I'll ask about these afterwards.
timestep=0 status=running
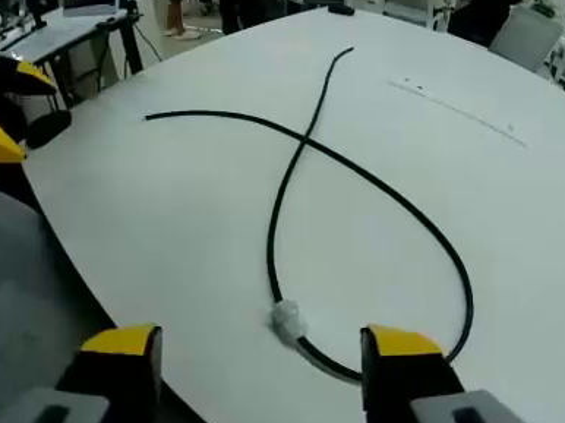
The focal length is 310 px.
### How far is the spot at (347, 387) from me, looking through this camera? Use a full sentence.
The spot at (347, 387) has a depth from the camera of 7.9 inches.

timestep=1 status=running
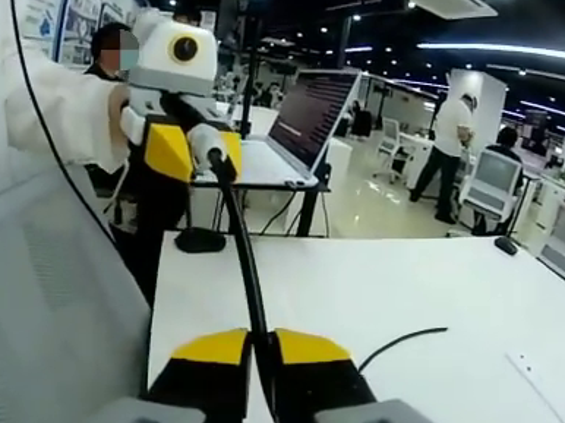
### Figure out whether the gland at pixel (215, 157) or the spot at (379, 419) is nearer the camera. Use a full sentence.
Comparing the spot at (379, 419) and the gland at pixel (215, 157), the smaller distance from the camera belongs to the spot at (379, 419).

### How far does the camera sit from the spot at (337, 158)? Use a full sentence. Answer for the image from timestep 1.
Looking through the camera, the spot at (337, 158) is about 82.0 inches away.

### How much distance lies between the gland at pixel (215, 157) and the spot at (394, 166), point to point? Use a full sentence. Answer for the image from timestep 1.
Going straight from the gland at pixel (215, 157) to the spot at (394, 166) covers 183.5 inches.

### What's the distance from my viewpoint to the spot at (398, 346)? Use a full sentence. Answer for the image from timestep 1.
Measured from the camera, the spot at (398, 346) is 16.9 inches away.

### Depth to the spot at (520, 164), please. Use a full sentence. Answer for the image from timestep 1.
From the lens, the spot at (520, 164) is about 79.3 inches away.

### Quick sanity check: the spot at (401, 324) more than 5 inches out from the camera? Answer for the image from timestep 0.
Yes

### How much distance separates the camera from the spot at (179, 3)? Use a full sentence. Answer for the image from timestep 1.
Judging by eye, the spot at (179, 3) is 151.4 inches from the camera.

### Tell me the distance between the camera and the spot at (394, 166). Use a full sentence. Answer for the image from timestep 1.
The spot at (394, 166) lies at roughly 174.9 inches from the camera.

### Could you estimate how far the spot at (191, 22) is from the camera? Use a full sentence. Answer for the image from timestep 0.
The camera sees the spot at (191, 22) at a depth of 134.3 inches.

